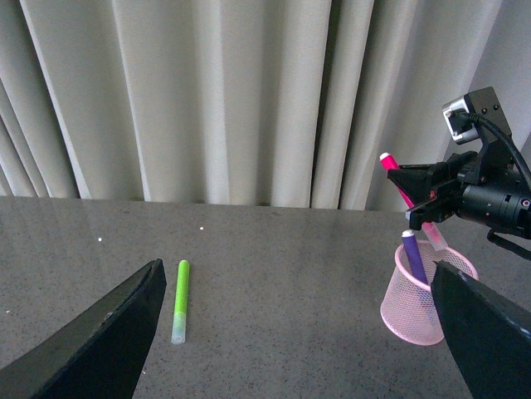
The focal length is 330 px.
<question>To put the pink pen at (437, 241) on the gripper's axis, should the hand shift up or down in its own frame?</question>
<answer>down</answer>
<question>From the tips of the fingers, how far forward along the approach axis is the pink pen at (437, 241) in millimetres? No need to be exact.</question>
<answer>244 millimetres</answer>
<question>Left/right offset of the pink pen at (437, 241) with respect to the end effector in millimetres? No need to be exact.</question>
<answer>199 millimetres right</answer>
